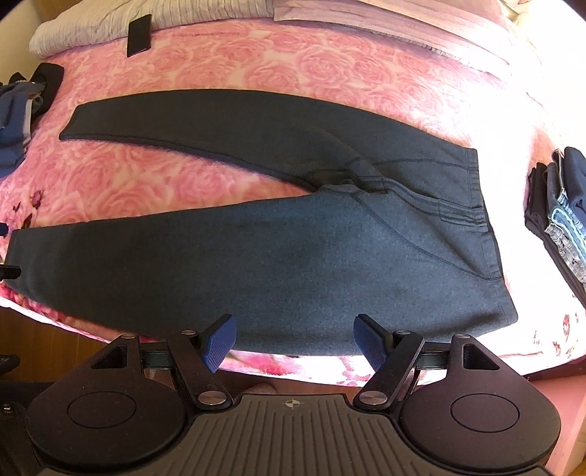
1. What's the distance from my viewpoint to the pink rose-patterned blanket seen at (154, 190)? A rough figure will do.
About 15 inches from the camera.
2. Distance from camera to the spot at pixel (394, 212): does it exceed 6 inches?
Yes.
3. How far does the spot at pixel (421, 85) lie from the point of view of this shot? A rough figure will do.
Roughly 20 inches.
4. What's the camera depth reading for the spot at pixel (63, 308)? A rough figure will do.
Roughly 12 inches.
